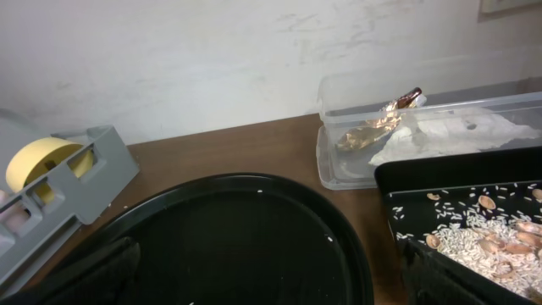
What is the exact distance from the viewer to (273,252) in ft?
0.984

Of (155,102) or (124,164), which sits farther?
(155,102)

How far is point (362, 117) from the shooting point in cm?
31.4

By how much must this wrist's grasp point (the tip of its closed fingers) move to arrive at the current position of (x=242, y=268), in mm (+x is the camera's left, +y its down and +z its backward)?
(27, 89, -196)

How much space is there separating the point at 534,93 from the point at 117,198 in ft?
1.928

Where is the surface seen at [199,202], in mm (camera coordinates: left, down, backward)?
(103, 75, -409)

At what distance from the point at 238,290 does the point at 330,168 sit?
7.75 inches

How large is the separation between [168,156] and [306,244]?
396 mm

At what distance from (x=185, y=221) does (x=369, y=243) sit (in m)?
0.237

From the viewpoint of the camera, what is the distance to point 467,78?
1.793 feet

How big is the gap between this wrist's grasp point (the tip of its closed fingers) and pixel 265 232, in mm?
241

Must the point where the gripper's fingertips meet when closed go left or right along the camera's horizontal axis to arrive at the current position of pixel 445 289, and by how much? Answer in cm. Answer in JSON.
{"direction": "right", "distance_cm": 4.7}

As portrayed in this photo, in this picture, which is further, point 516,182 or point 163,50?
point 163,50

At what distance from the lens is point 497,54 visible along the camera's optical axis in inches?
20.45

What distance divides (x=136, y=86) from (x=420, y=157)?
578 millimetres

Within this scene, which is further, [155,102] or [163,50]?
[155,102]

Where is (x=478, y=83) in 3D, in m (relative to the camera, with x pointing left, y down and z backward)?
(-0.422, -0.138, -0.548)

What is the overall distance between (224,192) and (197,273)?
0.454ft

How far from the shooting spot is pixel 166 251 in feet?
1.107

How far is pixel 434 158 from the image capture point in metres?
0.322

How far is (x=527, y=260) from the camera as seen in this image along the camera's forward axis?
0.234m

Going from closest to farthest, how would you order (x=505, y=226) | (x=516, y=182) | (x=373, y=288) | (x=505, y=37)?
(x=373, y=288) < (x=505, y=226) < (x=516, y=182) < (x=505, y=37)

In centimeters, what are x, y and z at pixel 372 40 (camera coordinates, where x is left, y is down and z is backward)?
(-20.0, -21.5, -52.8)

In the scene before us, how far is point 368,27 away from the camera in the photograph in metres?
0.517

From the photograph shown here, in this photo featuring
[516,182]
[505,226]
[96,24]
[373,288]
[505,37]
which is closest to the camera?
[373,288]

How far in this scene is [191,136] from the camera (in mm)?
655

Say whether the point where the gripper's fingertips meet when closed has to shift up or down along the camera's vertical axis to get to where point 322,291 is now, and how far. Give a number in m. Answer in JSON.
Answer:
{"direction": "down", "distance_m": 0.092}
